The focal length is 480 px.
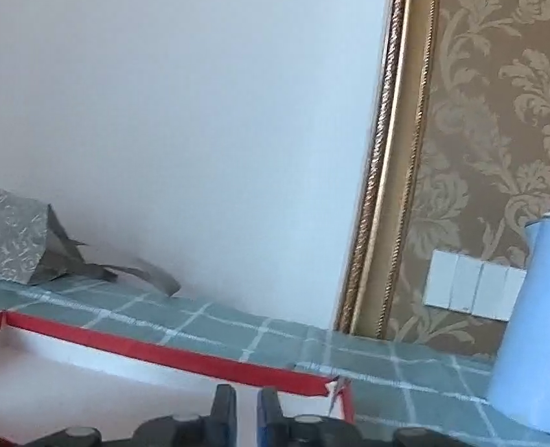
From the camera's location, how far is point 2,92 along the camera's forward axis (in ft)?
3.04

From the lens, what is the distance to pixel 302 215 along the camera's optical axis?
863 mm

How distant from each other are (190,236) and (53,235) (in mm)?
303

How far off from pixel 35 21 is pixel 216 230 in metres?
0.63

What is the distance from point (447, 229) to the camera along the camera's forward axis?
2.454 feet

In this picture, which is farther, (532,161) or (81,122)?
(81,122)

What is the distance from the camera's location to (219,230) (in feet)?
2.88

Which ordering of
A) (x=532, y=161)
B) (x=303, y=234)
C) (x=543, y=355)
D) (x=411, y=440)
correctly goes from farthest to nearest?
(x=303, y=234), (x=532, y=161), (x=543, y=355), (x=411, y=440)

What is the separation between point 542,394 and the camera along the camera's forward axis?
43.7 cm

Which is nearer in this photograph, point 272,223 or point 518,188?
point 518,188

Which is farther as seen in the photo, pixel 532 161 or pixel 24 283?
pixel 532 161

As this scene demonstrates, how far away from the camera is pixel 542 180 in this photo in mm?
730

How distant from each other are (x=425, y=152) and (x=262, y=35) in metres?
0.37

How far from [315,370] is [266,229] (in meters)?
0.39

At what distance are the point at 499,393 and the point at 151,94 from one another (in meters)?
0.77

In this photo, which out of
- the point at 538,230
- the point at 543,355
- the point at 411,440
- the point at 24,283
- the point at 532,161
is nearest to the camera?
the point at 411,440

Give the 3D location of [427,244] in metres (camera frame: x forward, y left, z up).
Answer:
(0.752, -0.246, -0.030)

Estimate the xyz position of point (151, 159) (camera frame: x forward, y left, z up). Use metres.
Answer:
(0.891, 0.231, 0.124)

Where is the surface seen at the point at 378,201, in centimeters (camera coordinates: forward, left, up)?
(75.0, -16.3, 3.7)

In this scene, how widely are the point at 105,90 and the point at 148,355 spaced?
0.67 meters

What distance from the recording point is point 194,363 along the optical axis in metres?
0.40

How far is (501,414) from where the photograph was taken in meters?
0.46

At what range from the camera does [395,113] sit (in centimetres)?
74.5
